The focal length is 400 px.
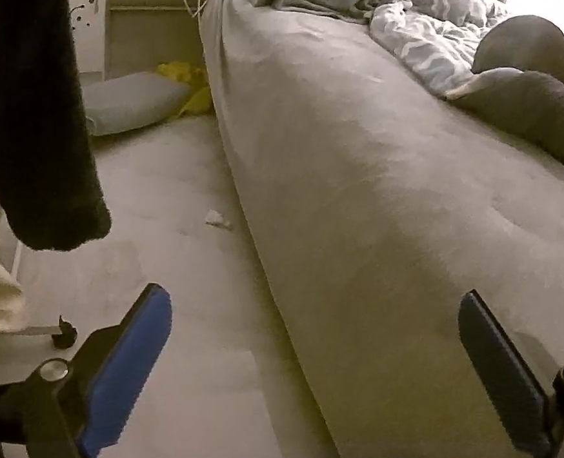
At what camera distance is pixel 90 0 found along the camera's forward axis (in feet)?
3.67

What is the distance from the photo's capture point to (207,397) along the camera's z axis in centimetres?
59.9

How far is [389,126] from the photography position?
0.47 metres

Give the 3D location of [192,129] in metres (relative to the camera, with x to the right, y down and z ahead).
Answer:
(-0.293, -0.317, 1.236)

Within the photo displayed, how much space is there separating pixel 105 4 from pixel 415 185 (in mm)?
1325

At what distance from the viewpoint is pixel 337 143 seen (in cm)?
49.3

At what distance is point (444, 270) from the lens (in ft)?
1.04

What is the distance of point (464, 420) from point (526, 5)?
251.4 cm

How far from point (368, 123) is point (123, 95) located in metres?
0.93

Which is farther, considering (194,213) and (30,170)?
(194,213)

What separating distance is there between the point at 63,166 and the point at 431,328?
0.39 m

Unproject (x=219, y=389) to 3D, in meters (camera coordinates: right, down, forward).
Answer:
(-0.106, 0.267, 0.614)

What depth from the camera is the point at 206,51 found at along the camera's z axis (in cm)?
119.9

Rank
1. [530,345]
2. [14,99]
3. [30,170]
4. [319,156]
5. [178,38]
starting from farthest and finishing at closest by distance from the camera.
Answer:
[178,38], [319,156], [30,170], [14,99], [530,345]

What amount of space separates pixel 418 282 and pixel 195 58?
4.775 feet

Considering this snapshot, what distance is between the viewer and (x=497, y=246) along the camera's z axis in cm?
31.2

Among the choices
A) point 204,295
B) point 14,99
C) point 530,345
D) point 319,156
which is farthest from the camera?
point 204,295

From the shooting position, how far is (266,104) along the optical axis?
2.370ft

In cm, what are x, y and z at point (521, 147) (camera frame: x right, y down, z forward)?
(33.1, -10.6, 47.0)

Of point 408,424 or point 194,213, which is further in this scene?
point 194,213

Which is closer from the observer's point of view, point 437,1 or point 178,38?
point 437,1

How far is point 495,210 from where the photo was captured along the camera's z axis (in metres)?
0.35

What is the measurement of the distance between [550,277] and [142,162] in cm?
102.1
